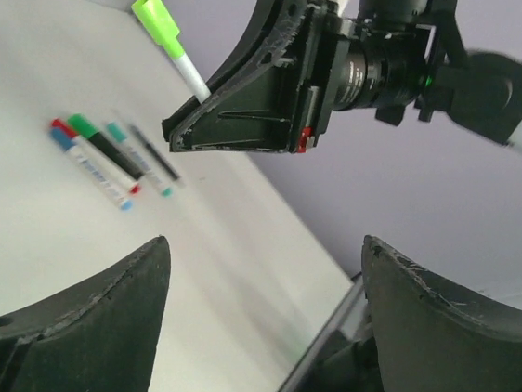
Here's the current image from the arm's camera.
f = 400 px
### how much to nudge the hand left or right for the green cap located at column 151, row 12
left by 6.1 cm

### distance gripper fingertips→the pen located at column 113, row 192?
34.6 cm

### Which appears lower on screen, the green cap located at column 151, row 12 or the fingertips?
the fingertips

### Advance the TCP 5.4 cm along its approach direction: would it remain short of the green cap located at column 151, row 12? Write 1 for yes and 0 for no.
1

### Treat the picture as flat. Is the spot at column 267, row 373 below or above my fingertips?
below

